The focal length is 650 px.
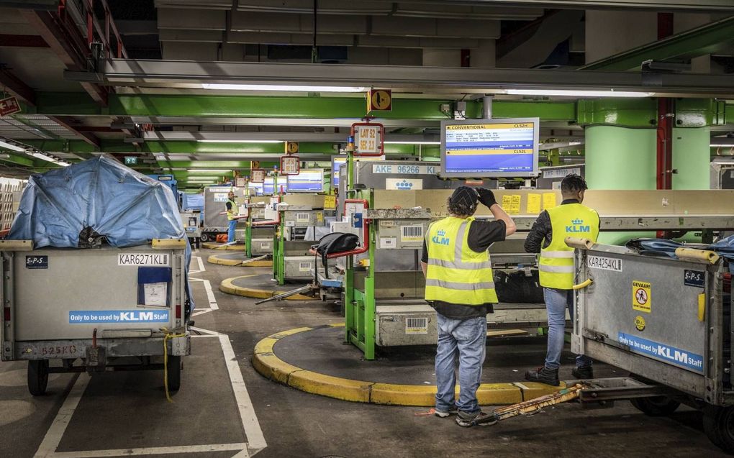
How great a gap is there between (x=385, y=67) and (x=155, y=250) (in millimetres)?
3408

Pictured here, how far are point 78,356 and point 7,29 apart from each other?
4311mm

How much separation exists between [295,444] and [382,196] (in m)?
4.12

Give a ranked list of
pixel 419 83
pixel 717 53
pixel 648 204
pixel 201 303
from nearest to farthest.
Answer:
pixel 419 83 < pixel 648 204 < pixel 717 53 < pixel 201 303

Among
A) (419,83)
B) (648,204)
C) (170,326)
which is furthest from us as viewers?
(648,204)

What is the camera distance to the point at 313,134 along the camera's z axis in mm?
19859

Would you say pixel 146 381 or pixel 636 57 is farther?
pixel 636 57

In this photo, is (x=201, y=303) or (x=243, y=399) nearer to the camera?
(x=243, y=399)

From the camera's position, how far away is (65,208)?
6.54m

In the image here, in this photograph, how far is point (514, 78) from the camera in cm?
806

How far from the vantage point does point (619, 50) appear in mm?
11039

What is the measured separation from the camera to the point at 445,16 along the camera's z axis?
997cm

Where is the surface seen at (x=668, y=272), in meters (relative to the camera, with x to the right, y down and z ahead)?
(2.28, 0.33, 4.89)

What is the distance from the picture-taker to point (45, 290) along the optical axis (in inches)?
250

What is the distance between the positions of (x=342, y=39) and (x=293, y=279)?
678 cm

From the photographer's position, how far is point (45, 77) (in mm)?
10883

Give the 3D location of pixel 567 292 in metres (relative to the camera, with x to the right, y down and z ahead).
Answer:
(2.09, 0.66, 6.75)

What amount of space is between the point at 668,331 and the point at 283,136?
15.3m

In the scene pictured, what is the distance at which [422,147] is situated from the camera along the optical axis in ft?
69.4

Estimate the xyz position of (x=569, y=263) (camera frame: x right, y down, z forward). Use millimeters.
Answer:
(2054, 350, 6562)

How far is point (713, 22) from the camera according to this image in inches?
338

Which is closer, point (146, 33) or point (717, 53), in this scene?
point (717, 53)

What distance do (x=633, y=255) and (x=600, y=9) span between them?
8.43 ft
